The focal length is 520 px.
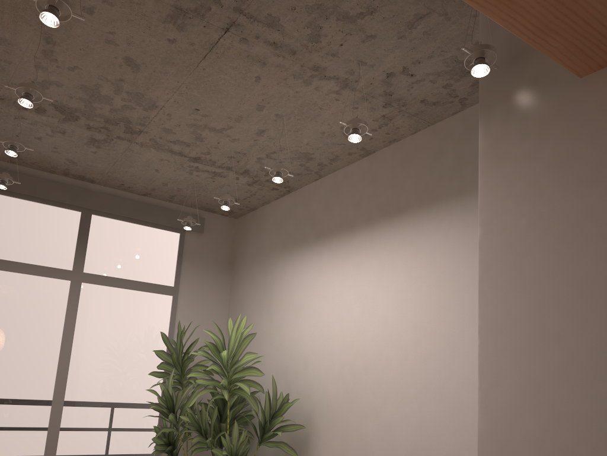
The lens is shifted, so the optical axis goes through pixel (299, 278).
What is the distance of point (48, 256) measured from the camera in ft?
16.2

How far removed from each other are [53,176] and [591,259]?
4781mm

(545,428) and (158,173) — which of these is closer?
(545,428)

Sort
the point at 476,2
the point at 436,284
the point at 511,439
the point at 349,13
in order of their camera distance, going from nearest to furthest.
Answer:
the point at 476,2, the point at 511,439, the point at 349,13, the point at 436,284

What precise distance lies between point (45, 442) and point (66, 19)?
389 centimetres

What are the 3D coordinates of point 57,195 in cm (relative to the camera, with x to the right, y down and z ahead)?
(-231, -80, 501)

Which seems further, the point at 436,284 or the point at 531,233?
the point at 436,284

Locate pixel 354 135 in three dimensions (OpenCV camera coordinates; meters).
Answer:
(0.30, -0.77, 2.83)

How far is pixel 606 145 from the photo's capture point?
6.00 feet

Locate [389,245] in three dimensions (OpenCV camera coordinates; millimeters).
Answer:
(647, -241, 3784)

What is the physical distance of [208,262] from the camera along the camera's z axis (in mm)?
5840

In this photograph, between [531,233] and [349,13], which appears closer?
[531,233]

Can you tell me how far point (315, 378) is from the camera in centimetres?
428

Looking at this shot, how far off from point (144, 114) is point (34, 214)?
1.90m

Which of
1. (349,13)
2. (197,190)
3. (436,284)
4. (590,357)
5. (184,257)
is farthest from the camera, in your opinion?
(184,257)

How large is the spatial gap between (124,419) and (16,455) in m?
0.95

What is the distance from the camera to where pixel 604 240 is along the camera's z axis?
178cm

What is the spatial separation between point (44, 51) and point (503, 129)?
260cm

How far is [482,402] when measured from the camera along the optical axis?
208 cm

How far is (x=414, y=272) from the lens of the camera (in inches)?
139

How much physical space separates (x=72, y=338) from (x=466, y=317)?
3.67 metres

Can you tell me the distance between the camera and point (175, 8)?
2620 mm

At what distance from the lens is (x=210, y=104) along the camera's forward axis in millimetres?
3535
